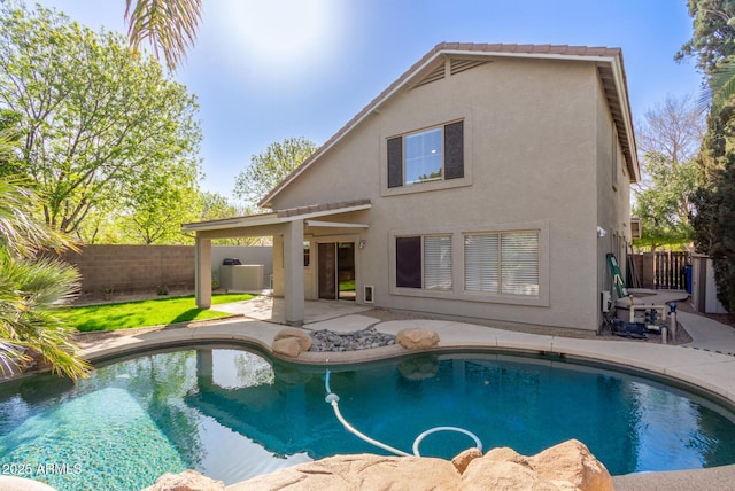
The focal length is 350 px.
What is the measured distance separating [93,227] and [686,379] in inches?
1478

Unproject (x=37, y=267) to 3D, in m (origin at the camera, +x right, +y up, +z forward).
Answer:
(-4.56, -0.31, 4.87)

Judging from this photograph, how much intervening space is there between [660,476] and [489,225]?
8.78 metres

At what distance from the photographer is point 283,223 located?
1230 centimetres

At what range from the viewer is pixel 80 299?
17484mm

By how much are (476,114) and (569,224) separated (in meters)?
4.90

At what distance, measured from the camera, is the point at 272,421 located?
20.7ft

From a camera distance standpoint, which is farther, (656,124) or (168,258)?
(656,124)

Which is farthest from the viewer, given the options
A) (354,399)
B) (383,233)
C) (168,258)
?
(168,258)

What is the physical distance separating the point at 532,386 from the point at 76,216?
22.9 m

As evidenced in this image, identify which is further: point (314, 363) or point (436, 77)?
point (436, 77)

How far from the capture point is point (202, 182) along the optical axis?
26016mm

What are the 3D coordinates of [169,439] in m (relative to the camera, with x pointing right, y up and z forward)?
(-3.16, -3.11, 5.62)

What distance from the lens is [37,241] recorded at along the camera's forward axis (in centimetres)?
371

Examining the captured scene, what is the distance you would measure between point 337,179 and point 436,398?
12028 mm

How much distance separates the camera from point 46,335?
4375 mm

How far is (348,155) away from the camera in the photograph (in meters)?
16.4

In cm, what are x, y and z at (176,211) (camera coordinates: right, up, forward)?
(-1562, 277, 2880)

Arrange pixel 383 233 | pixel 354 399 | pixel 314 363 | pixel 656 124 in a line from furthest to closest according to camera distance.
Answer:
pixel 656 124, pixel 383 233, pixel 314 363, pixel 354 399

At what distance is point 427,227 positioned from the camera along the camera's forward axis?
13.6 meters

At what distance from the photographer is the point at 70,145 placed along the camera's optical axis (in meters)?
17.1

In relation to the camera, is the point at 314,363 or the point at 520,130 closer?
the point at 314,363

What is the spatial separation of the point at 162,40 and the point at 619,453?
8.63 m
